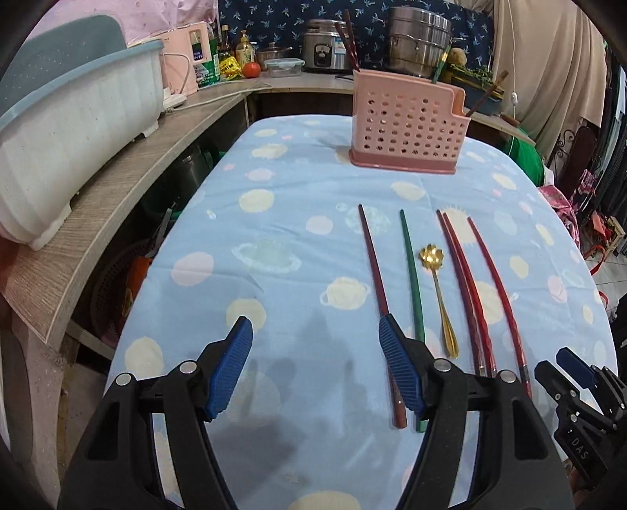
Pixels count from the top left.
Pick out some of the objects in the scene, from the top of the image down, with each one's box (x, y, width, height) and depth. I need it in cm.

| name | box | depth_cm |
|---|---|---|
| clear plastic food container | [265, 58, 40, 20] | 69.9 |
| red tomato | [242, 62, 19, 16] | 73.3 |
| pink plastic basket | [350, 70, 119, 104] | 28.6 |
| red chopstick | [358, 204, 49, 224] | 13.9 |
| green chopstick | [400, 209, 28, 224] | 18.8 |
| red chopstick | [436, 210, 51, 166] | 16.0 |
| red chopstick | [442, 213, 55, 164] | 15.7 |
| gold flower spoon | [420, 244, 39, 114] | 22.5 |

